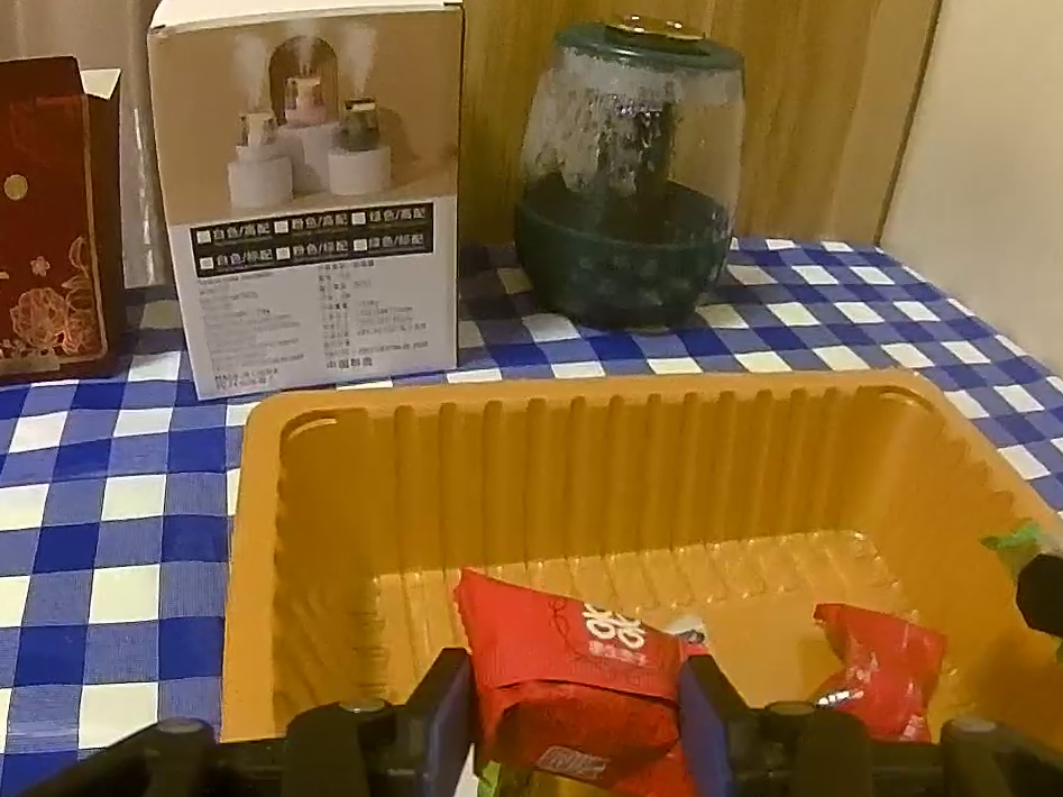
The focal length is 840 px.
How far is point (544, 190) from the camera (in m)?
0.43
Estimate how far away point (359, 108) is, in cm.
31.7
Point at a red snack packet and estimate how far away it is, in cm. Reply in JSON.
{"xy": [575, 681], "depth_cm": 14.3}
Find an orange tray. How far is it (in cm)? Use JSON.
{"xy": [730, 500], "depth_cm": 32.7}
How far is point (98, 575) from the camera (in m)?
0.28
